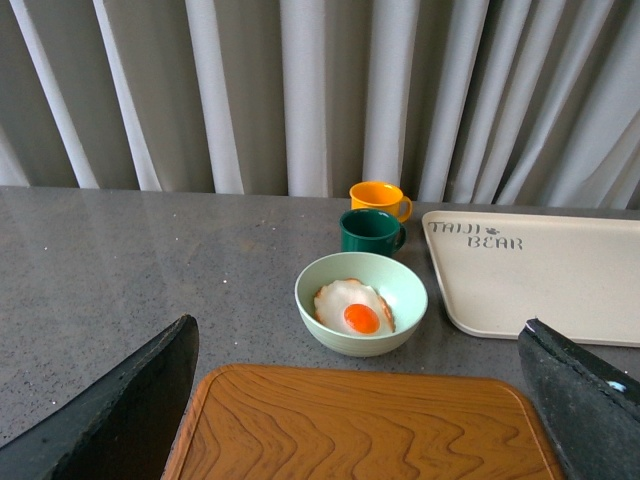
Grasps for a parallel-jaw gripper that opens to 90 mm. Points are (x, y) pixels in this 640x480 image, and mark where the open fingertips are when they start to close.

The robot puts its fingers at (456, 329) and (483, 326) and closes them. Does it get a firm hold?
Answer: No

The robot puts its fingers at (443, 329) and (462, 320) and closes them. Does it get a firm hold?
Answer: Yes

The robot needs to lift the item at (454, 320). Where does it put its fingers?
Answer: [[426, 291], [450, 287]]

